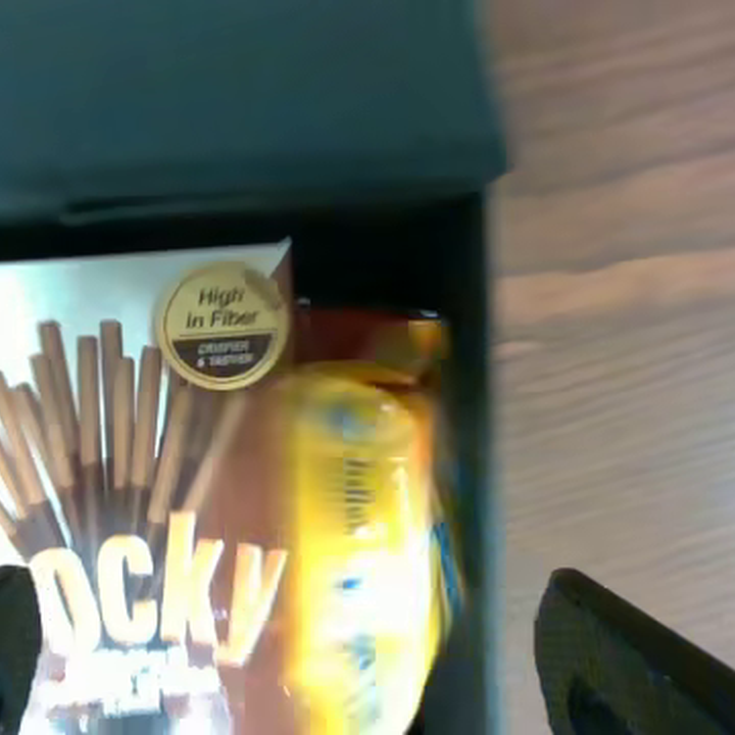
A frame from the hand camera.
In a mirrored copy of the camera image, which side of the yellow packet at (370, 509) would the Pocky packet at (115, 509) appear on: right or left?
right

Starting your eye at the Pocky packet at (115, 509) in the image and moving it to the yellow packet at (370, 509), does your gaze move left or right?
right

